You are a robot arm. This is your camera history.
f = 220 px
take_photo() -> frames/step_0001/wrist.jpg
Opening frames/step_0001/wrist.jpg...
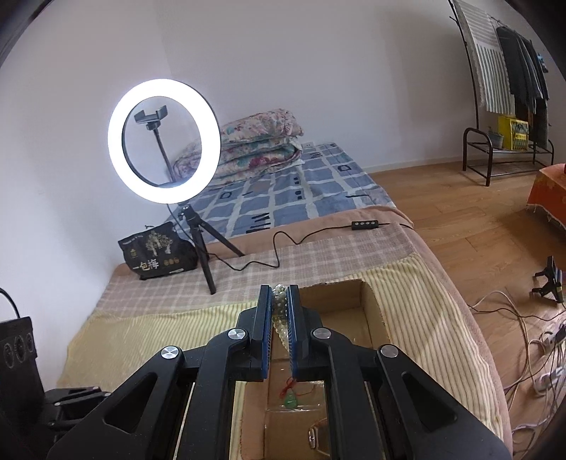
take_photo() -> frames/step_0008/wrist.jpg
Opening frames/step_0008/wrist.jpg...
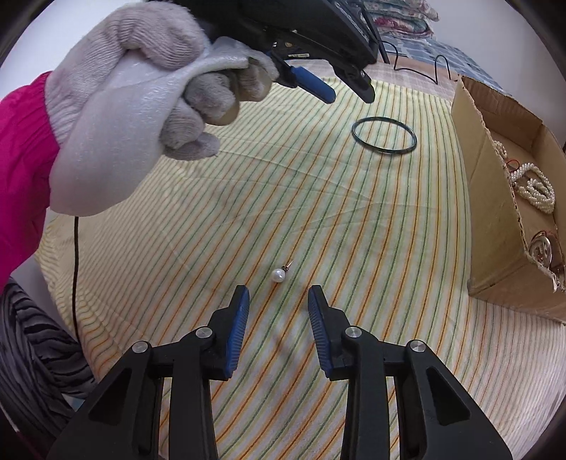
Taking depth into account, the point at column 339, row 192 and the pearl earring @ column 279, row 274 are 7.8cm apart.
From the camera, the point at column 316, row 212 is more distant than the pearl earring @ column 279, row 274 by 2.2cm.
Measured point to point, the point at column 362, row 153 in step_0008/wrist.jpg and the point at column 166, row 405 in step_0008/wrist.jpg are 25.6cm apart.
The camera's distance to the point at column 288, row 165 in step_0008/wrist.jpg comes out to 18.5cm.
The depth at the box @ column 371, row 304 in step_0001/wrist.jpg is 28.0cm.
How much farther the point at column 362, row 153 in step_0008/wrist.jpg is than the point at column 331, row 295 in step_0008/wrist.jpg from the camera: 5.1cm.
